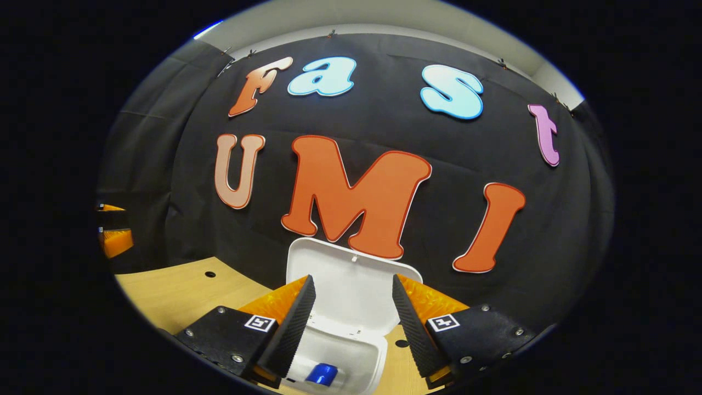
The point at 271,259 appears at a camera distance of 529 millimeters.
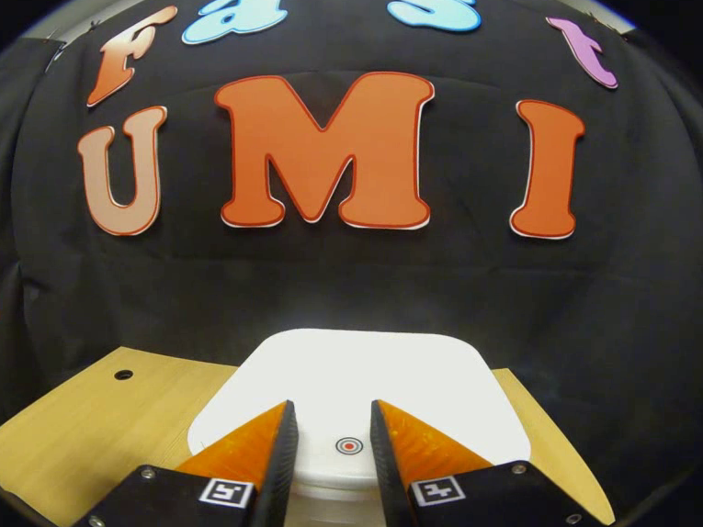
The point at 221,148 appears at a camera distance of 423 millimeters.
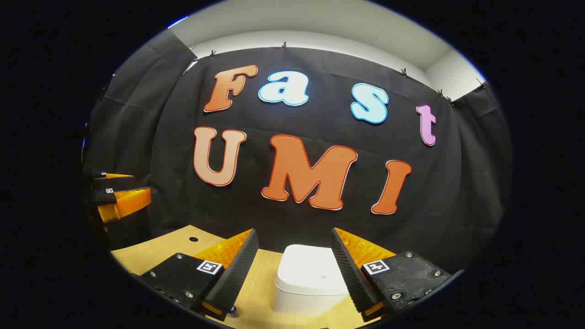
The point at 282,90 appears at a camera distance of 606 millimeters.
